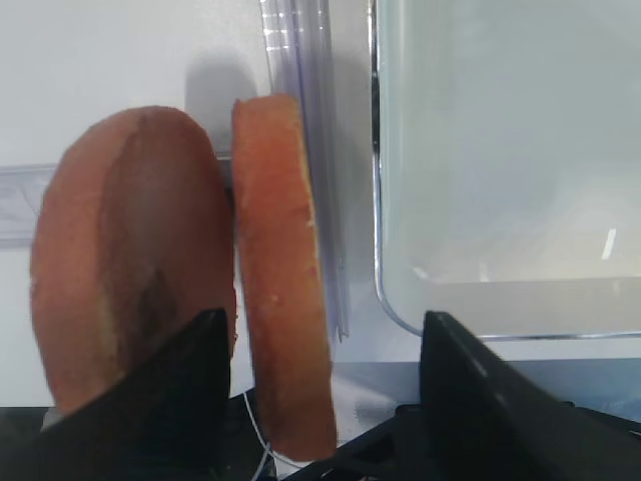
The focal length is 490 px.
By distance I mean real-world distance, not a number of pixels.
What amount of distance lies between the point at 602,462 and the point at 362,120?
0.438 feet

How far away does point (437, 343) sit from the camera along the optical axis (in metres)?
0.105

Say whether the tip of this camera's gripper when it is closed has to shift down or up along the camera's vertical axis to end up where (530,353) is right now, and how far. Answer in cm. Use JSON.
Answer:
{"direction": "down", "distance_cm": 3.4}

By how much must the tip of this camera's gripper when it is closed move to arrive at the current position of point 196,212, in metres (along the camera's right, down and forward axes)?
(-0.038, -0.030, 0.026)

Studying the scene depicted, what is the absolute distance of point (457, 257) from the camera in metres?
0.201

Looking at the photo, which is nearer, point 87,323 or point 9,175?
point 87,323

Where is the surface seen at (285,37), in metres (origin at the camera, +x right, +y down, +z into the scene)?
(-0.012, -0.060, 0.165)

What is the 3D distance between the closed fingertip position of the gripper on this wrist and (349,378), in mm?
431

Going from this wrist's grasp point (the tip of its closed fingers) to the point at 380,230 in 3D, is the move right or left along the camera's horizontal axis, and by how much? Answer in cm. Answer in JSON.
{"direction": "right", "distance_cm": 2.2}

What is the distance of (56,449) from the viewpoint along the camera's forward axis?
6.3 centimetres

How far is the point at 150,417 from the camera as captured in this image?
7.3 centimetres

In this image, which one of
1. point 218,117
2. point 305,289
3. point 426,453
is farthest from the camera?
point 426,453

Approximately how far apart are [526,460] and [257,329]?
0.171ft

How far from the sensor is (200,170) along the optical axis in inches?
5.98

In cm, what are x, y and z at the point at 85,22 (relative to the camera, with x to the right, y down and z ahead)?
(-7.9, -6.6, 16.7)

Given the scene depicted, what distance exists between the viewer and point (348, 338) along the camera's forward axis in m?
0.224

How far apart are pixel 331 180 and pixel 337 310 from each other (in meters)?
0.061

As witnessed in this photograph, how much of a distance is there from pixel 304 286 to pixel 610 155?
0.460 feet

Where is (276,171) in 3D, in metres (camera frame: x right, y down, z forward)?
(-0.009, -0.010, 0.102)

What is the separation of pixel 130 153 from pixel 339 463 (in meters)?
0.377

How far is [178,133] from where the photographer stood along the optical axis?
138 millimetres

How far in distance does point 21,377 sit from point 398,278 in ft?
0.630

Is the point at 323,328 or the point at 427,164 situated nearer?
the point at 323,328

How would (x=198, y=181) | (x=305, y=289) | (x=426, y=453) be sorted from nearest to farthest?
(x=305, y=289) → (x=198, y=181) → (x=426, y=453)

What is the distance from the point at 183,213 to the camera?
0.136 meters

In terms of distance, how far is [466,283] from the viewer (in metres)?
0.206

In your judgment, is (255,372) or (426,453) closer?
(255,372)
